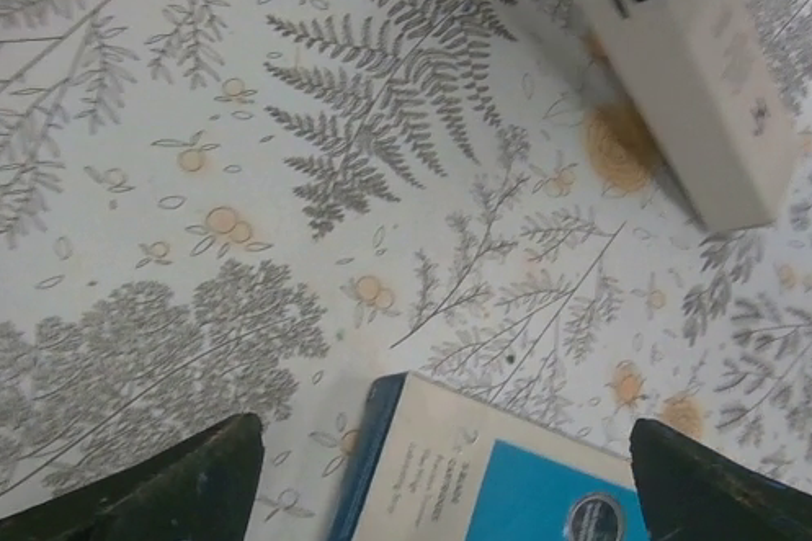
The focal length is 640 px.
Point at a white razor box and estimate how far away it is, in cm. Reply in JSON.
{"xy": [680, 41], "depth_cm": 25.6}
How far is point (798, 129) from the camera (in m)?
0.38
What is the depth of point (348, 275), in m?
0.25
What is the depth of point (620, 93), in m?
0.32
